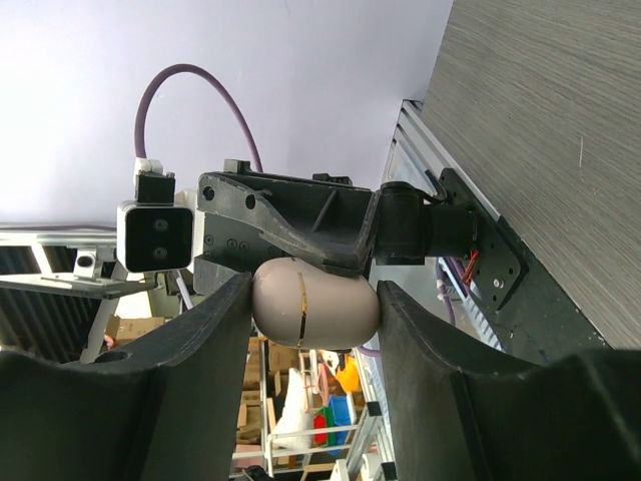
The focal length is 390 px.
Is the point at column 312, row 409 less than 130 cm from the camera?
nope

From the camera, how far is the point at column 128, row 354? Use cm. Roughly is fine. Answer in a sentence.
From the viewpoint of this photo, the point at column 128, row 354 is 7 cm away.

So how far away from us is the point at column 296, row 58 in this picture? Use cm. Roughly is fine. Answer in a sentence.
From the viewpoint of this photo, the point at column 296, row 58 is 61 cm away.

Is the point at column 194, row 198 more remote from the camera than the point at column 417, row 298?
nope

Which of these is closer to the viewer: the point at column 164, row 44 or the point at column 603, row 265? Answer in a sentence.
Of the two, the point at column 164, row 44 and the point at column 603, row 265, the one nearest the camera is the point at column 603, row 265.

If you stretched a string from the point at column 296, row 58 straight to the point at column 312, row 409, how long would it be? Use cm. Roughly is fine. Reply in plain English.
Straight-line distance, the point at column 296, row 58 to the point at column 312, row 409: 285 cm.

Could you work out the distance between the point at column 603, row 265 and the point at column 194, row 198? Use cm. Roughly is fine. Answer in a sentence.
The point at column 194, row 198 lies at a distance from the point at column 603, row 265 of about 30 cm.

